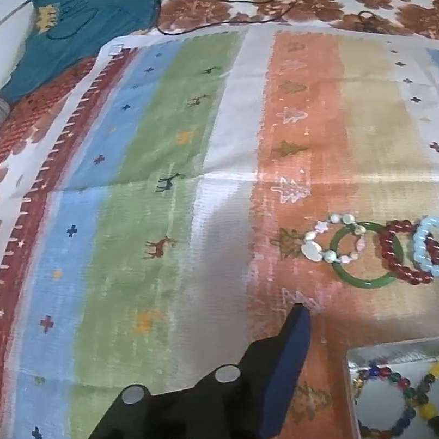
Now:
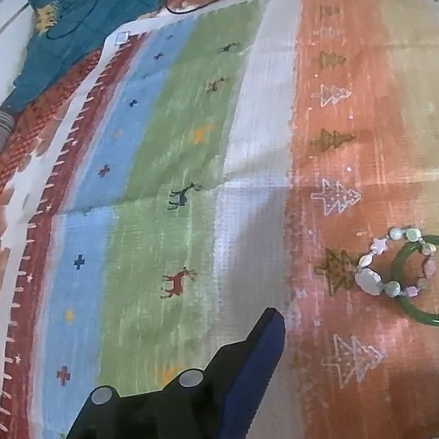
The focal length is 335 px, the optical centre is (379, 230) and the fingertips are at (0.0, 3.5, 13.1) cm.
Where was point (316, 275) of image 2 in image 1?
[271, 244]
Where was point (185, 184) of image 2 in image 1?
[171, 174]
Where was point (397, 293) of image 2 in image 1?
[333, 259]
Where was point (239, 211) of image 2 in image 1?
[214, 196]
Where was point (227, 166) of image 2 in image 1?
[207, 162]
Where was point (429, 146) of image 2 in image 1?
[366, 157]
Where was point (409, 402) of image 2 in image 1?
[341, 346]
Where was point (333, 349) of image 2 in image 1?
[281, 298]
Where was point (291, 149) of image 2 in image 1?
[258, 153]
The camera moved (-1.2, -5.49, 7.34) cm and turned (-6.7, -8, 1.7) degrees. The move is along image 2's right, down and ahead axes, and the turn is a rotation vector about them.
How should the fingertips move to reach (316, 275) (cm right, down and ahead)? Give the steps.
Match in image 1: (271, 244)
Lens distortion: small
With the camera's turn undone = (271, 244) rotated by (6.7, 8, -1.7) degrees = (321, 207)
Disparity in y = 207 - 275 = -68 px
Pixels from centre = 207 - 230 = -23 px
Depth = (focal length * move down - pixels from centre * move ahead) / disparity = (335 * (-5.49) - (-23) * 7.34) / (-68) = (-1839.15 - (-168.82)) / (-68) = -1670.33 / (-68) = 24.6 cm
Right of the camera = (x - centre x) * depth / focal length = (316 - 379) * 24.6 / 335 = -4.6 cm
Down from the camera = (y - centre y) * depth / focal length = (275 - 230) * 24.6 / 335 = 3.3 cm
From the fingertips = (right, down, depth) - fingertips = (-4.6, 3.3, 24.6) - (0.0, 3.5, 13.1) = (-4.6, -0.2, 11.5) cm
If I closed now, would that point be between the fingertips? no
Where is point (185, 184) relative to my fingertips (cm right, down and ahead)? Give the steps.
Match in image 1: (171, 174)
Lens distortion: too large to triangulate
Depth ≈ 27.7 cm
Right of the camera ≈ -18.4 cm
Down from the camera ≈ -4.3 cm
From the fingertips = (right, down, depth) - fingertips = (-18.4, -4.3, 27.7) - (0.0, 3.5, 13.1) = (-18.4, -7.8, 14.6) cm
If I closed now, would that point be between the fingertips? no
